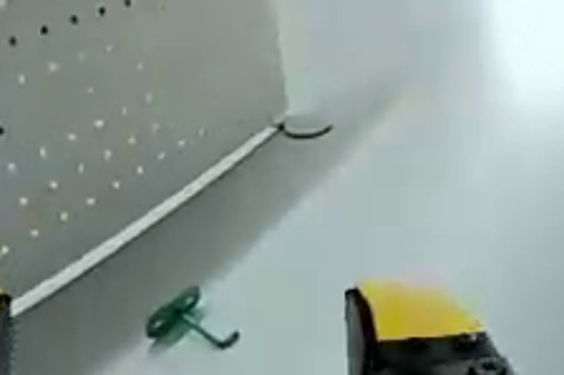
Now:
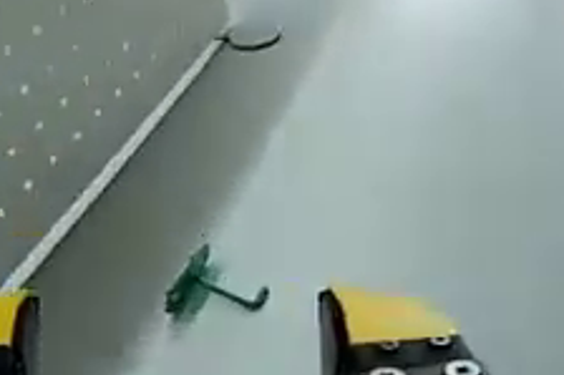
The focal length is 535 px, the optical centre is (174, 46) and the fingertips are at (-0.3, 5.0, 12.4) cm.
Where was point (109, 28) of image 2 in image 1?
[159, 98]
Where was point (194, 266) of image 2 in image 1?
[182, 301]
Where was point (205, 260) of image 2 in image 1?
[195, 300]
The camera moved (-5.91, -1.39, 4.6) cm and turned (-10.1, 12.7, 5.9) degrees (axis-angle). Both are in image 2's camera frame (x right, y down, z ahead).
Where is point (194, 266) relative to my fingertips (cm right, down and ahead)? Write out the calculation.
Same point in image 1: (182, 301)
Lens distortion: noticeable, but triangulation still works here
With the camera's turn undone = (182, 301) rotated by (10.1, -12.7, -5.9) degrees = (86, 200)
Parallax in x = 86 - 194 = -108 px
Pixels from centre = 86 - 174 = -88 px
Depth = (focal length * move right - pixels from centre * move ahead) / parallax = (535 * (-5.91) - (-88) * 4.6) / (-108) = (-3161.85 - (-404.8)) / (-108) = -2757.05 / (-108) = 25.5 cm
Right of the camera ≈ 1.0 cm
Down from the camera ≈ 11.2 cm
Offset = (right, down, depth) - fingertips = (1.0, 11.2, 25.5) - (-0.3, 5.0, 12.4) = (1.3, 6.2, 13.1) cm
Between the fingers? no
